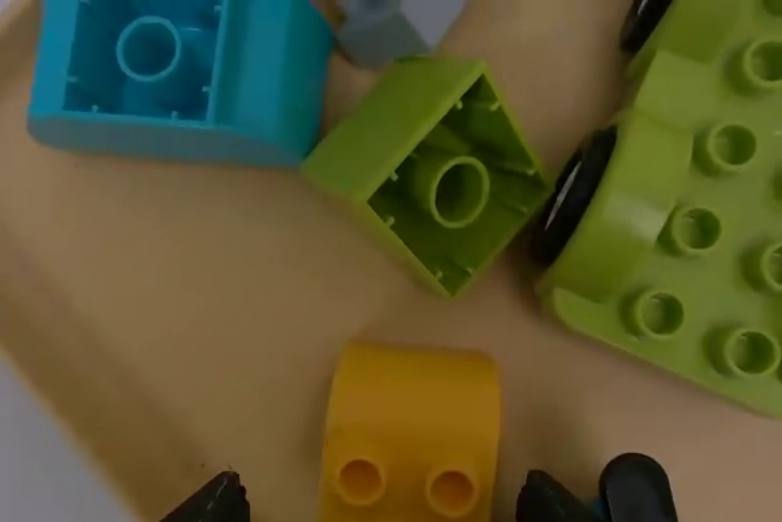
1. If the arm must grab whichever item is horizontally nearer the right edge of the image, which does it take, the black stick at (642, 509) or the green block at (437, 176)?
the black stick
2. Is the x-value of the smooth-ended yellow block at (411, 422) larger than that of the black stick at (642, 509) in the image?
no
